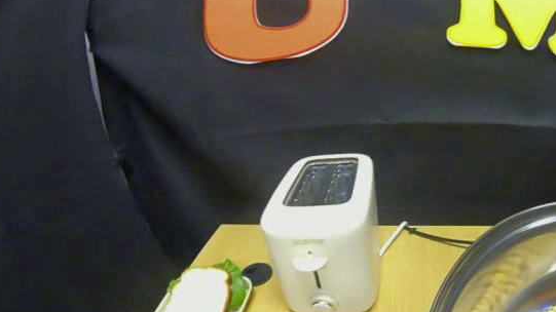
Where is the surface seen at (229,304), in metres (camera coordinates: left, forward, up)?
(0.073, 0.380, -0.204)

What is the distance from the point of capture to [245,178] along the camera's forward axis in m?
0.662

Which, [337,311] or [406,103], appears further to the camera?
[406,103]

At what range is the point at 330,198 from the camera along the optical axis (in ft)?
1.181

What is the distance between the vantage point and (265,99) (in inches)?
23.92

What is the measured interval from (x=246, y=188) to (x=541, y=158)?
1.955 ft

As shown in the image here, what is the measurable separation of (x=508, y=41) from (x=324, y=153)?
1.377 feet

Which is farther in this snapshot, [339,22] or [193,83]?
[193,83]

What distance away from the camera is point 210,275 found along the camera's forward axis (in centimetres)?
42.0

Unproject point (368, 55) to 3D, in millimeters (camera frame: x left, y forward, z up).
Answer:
(-141, 545, 205)

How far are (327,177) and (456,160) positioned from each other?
0.301 metres

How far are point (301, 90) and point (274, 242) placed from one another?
1.159ft

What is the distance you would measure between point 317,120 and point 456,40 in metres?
0.299

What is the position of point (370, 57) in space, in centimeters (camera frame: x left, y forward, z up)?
(-14.5, 54.5, 20.2)

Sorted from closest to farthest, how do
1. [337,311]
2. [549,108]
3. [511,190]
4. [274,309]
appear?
[337,311]
[274,309]
[549,108]
[511,190]

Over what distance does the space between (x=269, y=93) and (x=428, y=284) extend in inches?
17.82

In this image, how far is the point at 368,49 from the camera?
1.773ft

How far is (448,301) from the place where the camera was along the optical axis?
0.395ft

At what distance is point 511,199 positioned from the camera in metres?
0.536

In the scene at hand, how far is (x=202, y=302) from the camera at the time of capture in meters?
0.379

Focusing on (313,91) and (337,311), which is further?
(313,91)

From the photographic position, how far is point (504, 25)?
452 mm

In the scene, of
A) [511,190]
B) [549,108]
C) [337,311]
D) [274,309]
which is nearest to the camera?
[337,311]
